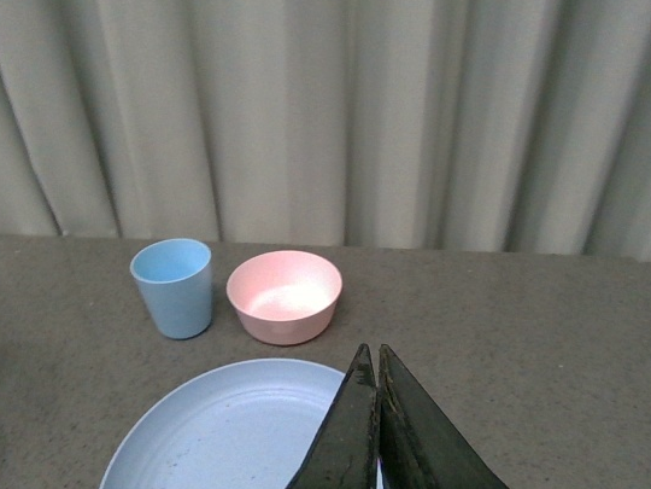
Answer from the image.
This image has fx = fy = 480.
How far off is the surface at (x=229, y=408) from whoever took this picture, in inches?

about 15.9 in

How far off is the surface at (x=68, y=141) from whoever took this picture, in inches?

about 22.9 in

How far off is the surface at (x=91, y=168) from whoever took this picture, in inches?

about 24.1 in

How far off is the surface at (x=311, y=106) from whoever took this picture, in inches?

about 21.6 in

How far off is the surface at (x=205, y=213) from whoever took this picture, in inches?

about 25.0 in

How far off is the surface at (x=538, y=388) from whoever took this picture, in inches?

about 17.2 in

